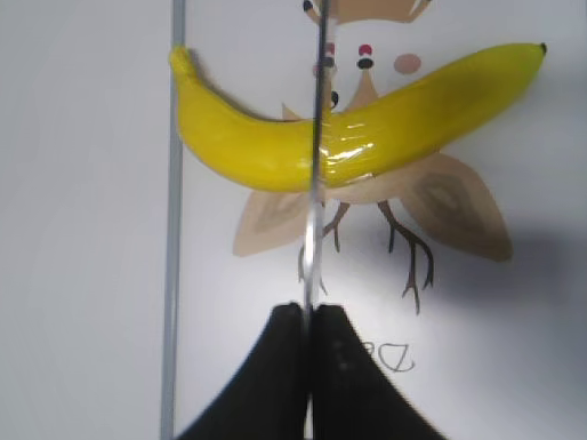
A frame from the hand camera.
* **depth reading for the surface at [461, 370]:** 11 inches.
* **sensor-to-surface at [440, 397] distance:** 11 inches.
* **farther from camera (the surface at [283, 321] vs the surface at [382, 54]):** The surface at [382, 54].
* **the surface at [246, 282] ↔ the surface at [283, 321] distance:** 8 inches.
